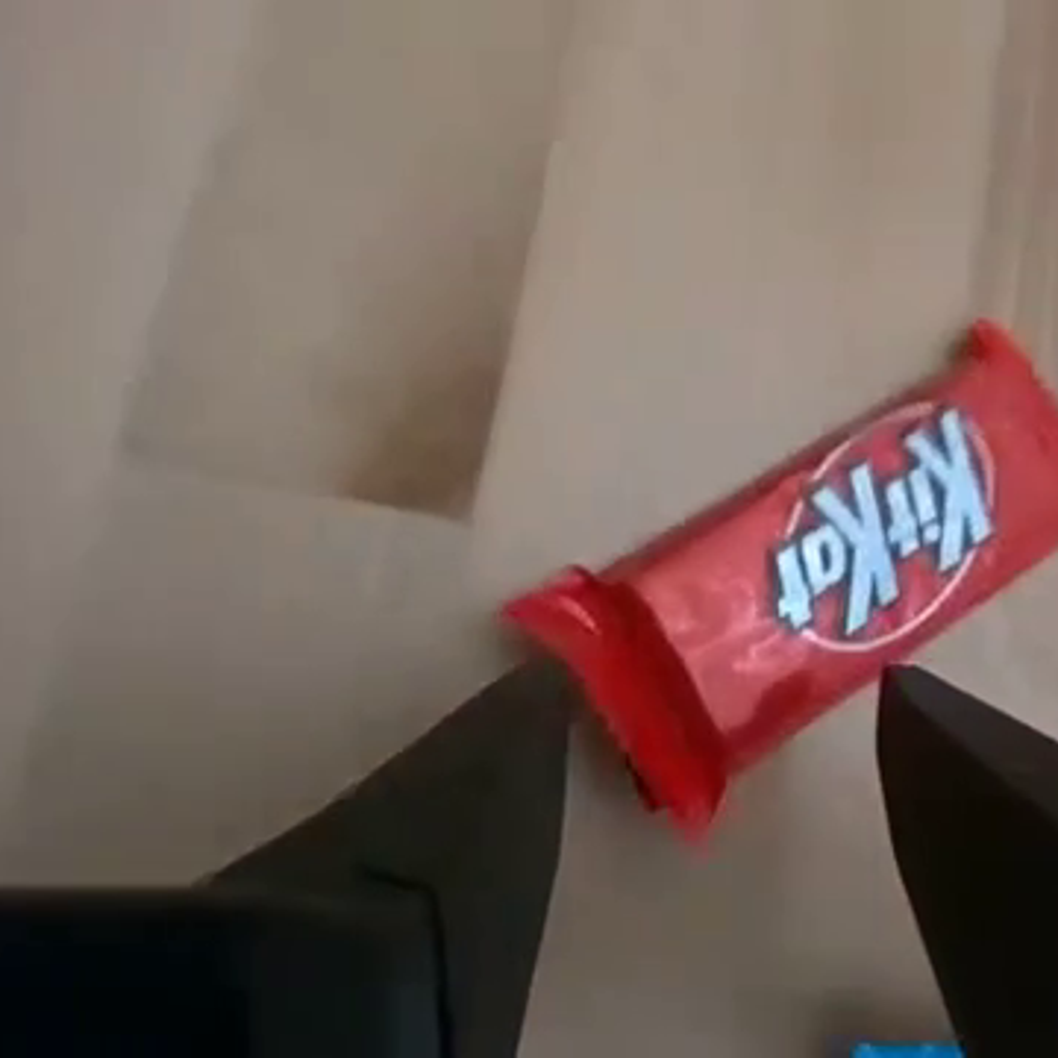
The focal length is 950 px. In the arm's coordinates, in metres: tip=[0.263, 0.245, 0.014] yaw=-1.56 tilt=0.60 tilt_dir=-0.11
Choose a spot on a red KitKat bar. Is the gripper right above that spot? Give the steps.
Red KitKat bar: at (759, 612)
Where the gripper would land: (725, 701)
Gap right in the picture: about 0.005 m
Gap up in the picture: about 0.012 m
Picture right, in the arm's axes = (cos(yaw), sin(yaw)) = (cos(-1.56), sin(-1.56)) = (0.011, -1.000)
Picture up, in the arm's axes = (-sin(yaw), cos(yaw)) = (1.000, 0.011)
Move = gap right * picture right + gap up * picture up = 0.005 * (0.011, -1.000) + 0.012 * (1.000, 0.011) = (0.012, -0.005) m
New position = tip + move = (0.263, 0.245) + (0.012, -0.005) = (0.275, 0.240) m
Length of the move = sqrt(0.012^2 + (-0.005)^2) = 0.013 m
Lined up (within 0.02 m)? 0.013 < 0.02, so yes
